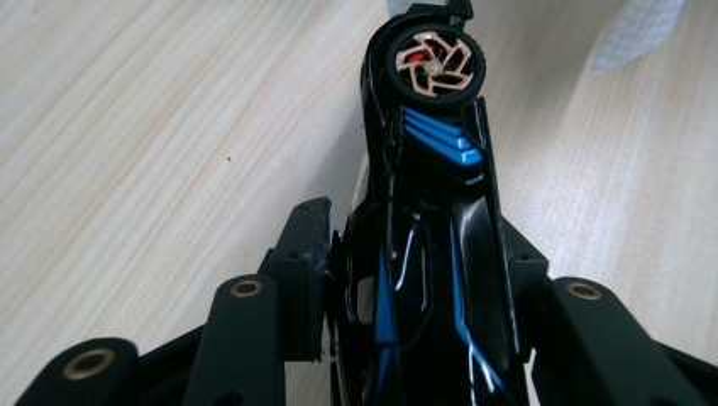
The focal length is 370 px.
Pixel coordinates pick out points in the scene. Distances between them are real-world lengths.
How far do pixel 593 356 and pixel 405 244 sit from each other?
3.4cm

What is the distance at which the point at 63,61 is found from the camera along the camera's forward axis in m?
0.17

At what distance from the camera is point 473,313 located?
65 mm

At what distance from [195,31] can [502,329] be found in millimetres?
181

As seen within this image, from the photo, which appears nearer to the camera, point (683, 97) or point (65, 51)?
point (683, 97)

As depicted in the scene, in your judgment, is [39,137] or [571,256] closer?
[571,256]

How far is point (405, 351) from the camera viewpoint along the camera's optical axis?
64 mm

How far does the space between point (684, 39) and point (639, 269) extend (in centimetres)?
10.4

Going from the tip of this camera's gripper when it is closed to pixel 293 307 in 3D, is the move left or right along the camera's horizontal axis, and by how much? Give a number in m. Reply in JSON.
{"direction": "left", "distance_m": 0.022}

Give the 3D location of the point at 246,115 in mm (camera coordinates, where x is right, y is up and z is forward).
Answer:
(-47, 37, 154)

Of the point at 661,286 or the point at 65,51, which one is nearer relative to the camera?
the point at 661,286

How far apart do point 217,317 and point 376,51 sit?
0.226 ft

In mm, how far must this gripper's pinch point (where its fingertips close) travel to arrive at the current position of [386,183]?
39

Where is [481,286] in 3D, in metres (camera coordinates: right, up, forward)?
(0.022, -0.015, 0.067)

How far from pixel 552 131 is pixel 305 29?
4.54 inches

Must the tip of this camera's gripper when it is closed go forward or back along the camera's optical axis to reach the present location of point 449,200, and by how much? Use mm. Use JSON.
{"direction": "back", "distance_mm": 39}

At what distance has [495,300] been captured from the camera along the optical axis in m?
0.07

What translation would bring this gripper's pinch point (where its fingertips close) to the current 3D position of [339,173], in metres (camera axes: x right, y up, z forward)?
(-0.017, 0.019, 0.029)

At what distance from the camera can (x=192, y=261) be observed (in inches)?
5.29

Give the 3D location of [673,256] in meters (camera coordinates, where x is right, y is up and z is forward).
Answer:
(0.107, -0.018, 0.124)

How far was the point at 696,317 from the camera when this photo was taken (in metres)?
0.12

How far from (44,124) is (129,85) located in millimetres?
39

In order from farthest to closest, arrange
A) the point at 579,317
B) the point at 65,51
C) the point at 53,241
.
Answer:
the point at 65,51 > the point at 53,241 > the point at 579,317

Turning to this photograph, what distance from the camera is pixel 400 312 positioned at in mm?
66

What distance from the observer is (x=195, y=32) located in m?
0.17

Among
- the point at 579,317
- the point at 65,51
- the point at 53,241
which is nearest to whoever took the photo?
the point at 579,317

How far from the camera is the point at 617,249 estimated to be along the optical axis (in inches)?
4.96
